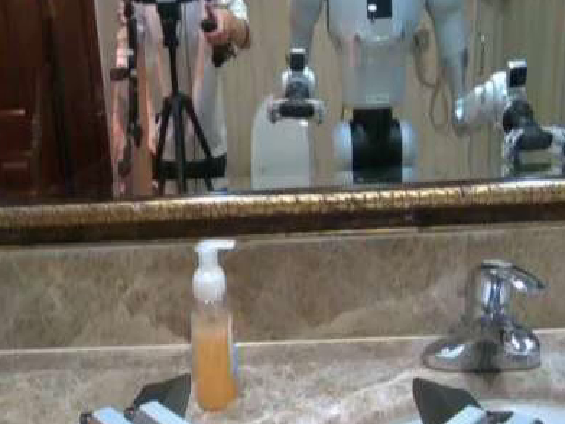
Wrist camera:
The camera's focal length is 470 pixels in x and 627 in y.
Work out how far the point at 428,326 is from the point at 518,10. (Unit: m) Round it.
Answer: About 2.2 metres
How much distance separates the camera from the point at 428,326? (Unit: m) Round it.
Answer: About 0.7 metres
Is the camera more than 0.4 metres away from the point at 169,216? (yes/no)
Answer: Yes
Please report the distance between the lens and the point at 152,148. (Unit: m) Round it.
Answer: About 1.8 metres
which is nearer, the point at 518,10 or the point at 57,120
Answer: The point at 57,120
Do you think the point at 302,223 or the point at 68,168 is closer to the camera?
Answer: The point at 302,223
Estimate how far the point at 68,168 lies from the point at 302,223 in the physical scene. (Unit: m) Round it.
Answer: About 1.6 metres
